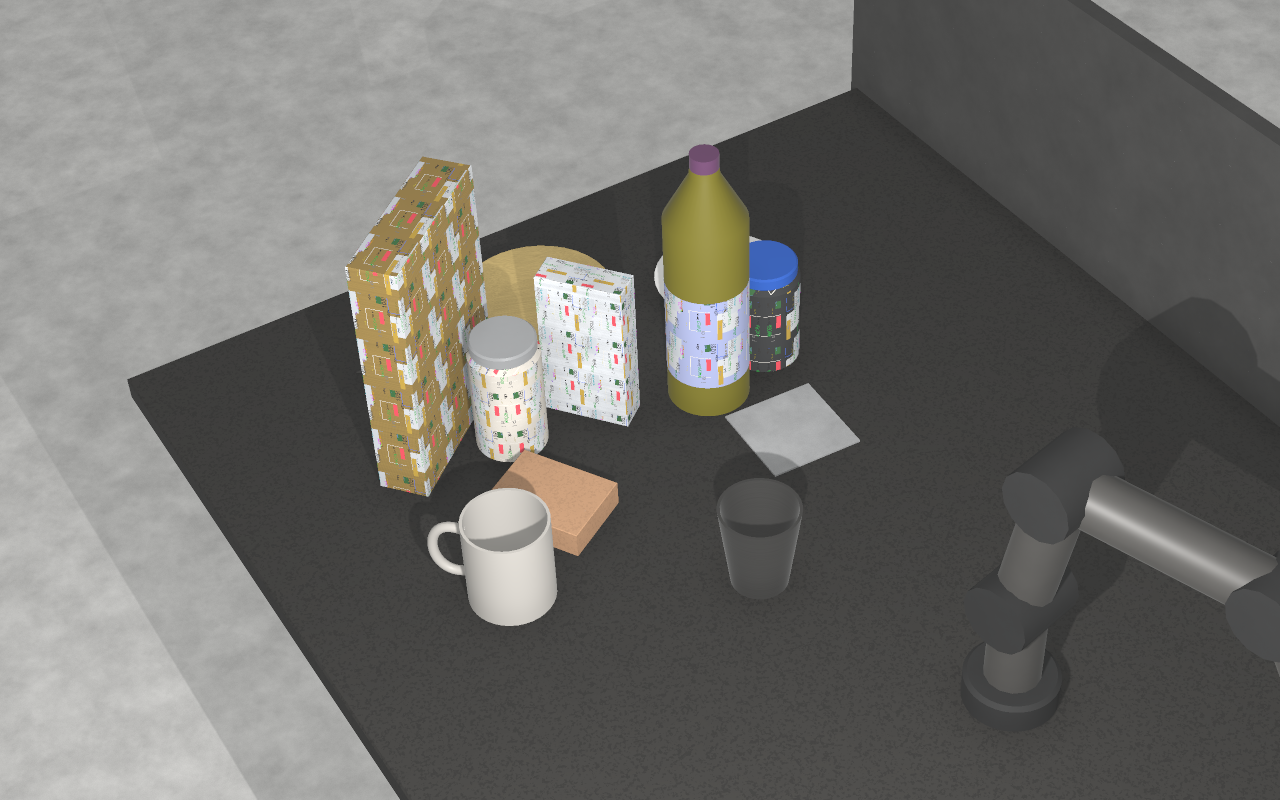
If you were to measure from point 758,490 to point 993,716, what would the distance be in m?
0.315

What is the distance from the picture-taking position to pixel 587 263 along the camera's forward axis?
2474 mm

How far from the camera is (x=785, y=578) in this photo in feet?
6.910

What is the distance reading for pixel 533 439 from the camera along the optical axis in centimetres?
224.9

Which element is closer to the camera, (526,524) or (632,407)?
(526,524)

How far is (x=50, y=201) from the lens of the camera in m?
3.772

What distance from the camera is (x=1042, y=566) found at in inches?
72.54

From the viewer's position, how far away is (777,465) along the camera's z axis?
7.367 feet

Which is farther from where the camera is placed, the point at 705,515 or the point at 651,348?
the point at 651,348

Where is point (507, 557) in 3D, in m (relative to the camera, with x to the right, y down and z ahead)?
(-0.124, 0.147, 2.035)

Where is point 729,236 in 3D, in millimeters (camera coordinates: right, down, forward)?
(89, -162, 2153)

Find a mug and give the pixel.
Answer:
(508, 574)

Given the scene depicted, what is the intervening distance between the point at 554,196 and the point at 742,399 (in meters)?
1.479

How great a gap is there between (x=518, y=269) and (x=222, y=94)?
1685 millimetres

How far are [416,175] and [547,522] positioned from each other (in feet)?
1.229

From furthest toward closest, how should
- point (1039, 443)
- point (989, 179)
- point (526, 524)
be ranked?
point (989, 179), point (1039, 443), point (526, 524)

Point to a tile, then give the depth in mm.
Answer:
(792,429), 2284 mm

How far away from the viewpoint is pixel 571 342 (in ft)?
7.370

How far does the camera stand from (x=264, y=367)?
2.391m
